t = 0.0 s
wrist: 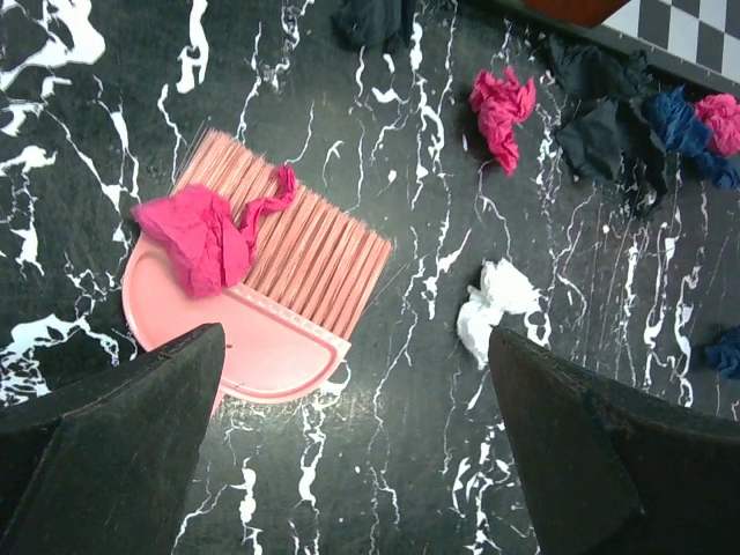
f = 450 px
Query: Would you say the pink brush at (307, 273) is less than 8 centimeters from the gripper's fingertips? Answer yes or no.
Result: No.
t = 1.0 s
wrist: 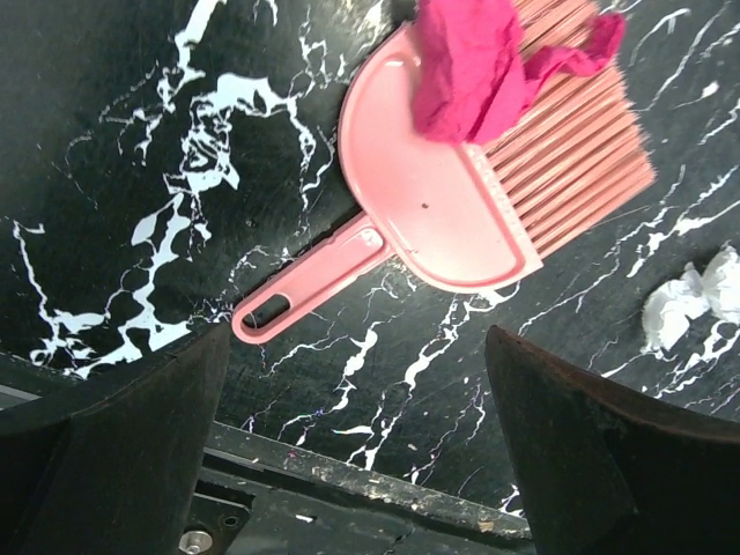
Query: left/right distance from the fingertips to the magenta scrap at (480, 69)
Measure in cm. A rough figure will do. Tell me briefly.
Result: About 4 centimeters right.
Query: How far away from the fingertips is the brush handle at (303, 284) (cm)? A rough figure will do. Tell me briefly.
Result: About 6 centimeters.
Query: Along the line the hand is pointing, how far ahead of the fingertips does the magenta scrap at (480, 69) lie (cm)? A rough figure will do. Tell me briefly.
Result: Still 7 centimeters.
